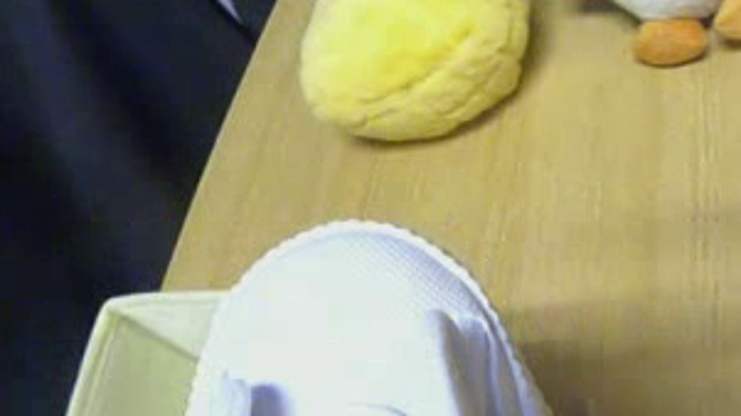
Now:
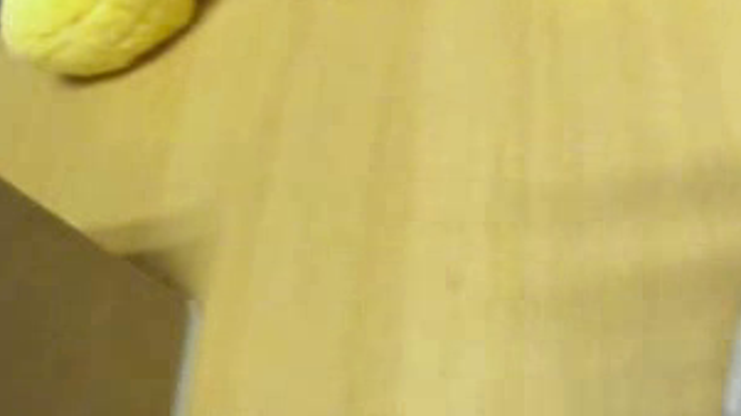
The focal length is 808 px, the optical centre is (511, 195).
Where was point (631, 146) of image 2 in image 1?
out of view
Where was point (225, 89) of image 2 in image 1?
[582, 169]
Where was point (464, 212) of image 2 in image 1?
out of view
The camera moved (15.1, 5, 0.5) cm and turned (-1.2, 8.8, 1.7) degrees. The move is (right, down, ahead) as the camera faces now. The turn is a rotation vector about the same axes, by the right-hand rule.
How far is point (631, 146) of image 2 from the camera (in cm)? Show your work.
Match in image 1: out of view, so can't triangulate
Depth ≈ 38.1 cm
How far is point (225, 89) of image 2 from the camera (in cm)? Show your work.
Match in image 1: (582, 169)
Lens distortion: too large to triangulate
Depth ≈ 49.6 cm
